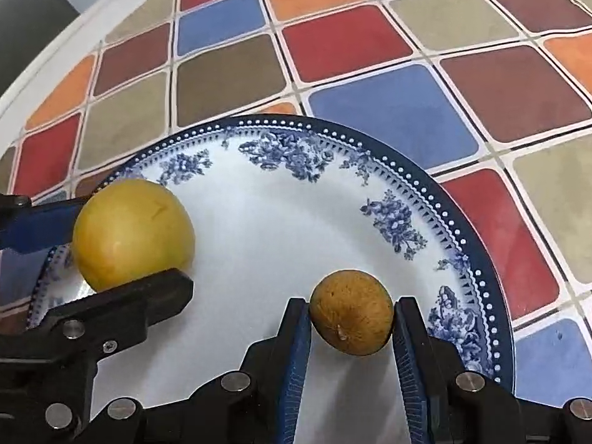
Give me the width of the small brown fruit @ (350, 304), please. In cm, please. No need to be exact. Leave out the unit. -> 3
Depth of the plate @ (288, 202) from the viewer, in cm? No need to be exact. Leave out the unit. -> 16
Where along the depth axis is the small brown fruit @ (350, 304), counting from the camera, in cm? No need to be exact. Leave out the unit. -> 11
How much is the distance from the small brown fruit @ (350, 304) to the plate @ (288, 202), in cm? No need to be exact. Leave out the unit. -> 7
